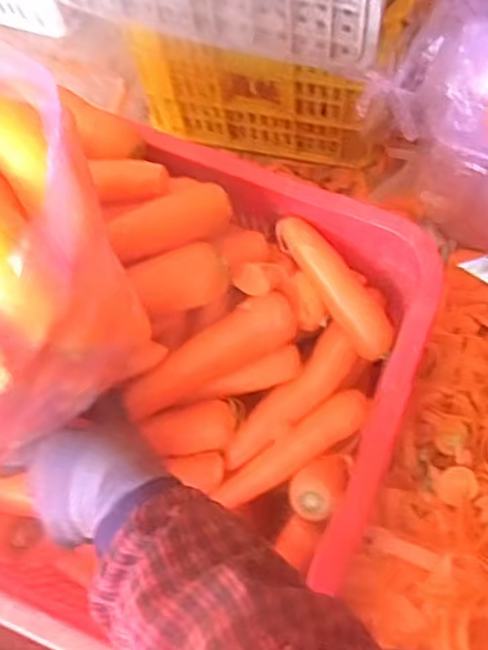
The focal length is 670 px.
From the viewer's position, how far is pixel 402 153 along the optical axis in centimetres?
91.9

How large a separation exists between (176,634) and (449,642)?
1.331 ft

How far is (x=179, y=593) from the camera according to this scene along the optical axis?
0.389 m

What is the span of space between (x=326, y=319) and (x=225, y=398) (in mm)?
126

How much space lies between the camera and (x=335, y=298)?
649mm

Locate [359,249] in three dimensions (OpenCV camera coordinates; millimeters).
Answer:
(115, -75, 649)

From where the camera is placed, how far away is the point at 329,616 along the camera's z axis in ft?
1.269

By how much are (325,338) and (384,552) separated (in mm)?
239

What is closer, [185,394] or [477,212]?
[185,394]

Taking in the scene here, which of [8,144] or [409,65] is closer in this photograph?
[8,144]

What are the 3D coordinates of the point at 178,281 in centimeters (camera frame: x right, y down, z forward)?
(-5.6, -4.0, 60.2)

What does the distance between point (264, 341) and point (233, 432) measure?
92mm

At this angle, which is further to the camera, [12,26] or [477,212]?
[12,26]

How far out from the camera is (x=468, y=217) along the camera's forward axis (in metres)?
0.828

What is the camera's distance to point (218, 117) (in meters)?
0.943

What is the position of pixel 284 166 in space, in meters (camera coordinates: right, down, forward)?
(0.061, -0.232, 0.960)

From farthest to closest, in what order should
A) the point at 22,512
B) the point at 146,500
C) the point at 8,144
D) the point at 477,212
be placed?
the point at 477,212 → the point at 22,512 → the point at 146,500 → the point at 8,144

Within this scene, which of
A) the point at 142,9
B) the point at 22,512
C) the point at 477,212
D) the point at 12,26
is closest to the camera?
the point at 22,512

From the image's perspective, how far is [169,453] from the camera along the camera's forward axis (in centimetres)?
64.3

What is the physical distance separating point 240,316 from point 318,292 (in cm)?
8.5

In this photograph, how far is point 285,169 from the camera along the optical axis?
3.153 feet

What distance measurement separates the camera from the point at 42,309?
338 millimetres

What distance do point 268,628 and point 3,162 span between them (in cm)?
28.8
